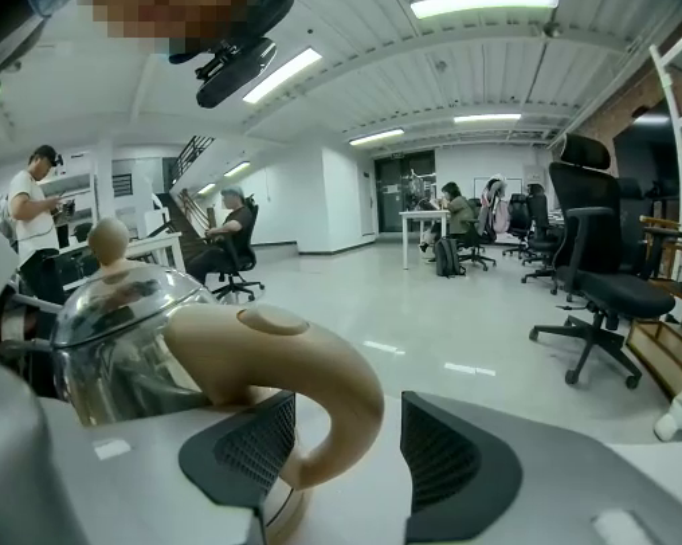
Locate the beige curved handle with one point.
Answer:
(329, 375)

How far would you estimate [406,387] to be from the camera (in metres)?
0.734

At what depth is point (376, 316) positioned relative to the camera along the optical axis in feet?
4.612

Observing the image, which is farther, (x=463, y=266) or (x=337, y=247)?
(x=337, y=247)

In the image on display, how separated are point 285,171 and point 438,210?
3764 mm

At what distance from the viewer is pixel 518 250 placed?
10.087 ft

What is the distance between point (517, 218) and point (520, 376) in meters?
3.786

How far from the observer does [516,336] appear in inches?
36.47

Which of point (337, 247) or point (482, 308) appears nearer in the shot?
point (482, 308)

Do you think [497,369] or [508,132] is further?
[508,132]

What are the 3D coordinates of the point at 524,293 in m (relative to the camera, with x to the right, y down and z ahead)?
(1.692, 0.152, 1.485)

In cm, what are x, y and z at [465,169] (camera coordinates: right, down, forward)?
(288.2, -250.1, 416.6)

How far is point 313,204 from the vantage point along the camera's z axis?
443.1 centimetres

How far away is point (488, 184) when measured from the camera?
221.7cm

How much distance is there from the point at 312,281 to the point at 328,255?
6.625ft

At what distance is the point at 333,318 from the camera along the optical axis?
4.688 feet

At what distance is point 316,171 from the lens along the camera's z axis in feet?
13.745

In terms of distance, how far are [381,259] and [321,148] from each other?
2.681 metres
